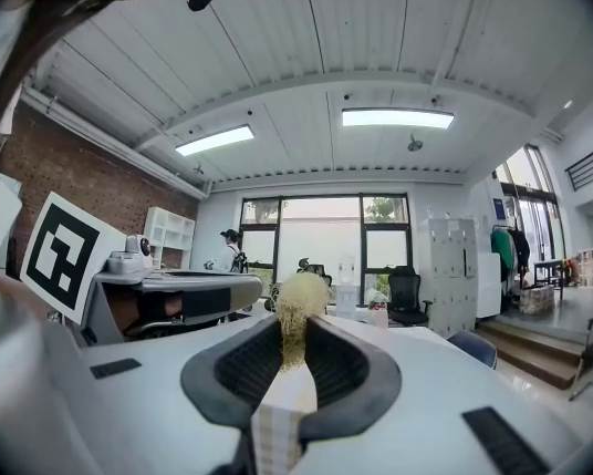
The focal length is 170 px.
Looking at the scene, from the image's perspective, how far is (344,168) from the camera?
2.850m

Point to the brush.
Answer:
(300, 302)

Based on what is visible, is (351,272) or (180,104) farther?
(351,272)

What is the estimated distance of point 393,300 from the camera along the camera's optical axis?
7.381 ft

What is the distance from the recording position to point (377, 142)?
207.1 cm

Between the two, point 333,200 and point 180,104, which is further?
point 333,200

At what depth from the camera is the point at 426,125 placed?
1.224 meters

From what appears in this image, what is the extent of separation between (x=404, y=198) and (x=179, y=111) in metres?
3.907

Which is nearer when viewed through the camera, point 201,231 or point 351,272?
point 351,272

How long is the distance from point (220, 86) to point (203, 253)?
303.9 centimetres

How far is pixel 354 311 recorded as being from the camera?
7.495ft

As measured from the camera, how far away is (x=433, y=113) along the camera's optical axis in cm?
106.4

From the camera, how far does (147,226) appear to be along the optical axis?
2308mm

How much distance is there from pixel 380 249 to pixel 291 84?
9.246ft

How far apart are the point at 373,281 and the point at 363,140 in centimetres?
234.2

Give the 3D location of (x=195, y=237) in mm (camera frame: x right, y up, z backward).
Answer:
(-2277, -10, -3432)

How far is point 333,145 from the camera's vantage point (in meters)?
2.262

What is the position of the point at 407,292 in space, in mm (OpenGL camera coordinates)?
(1681, -848, -2202)
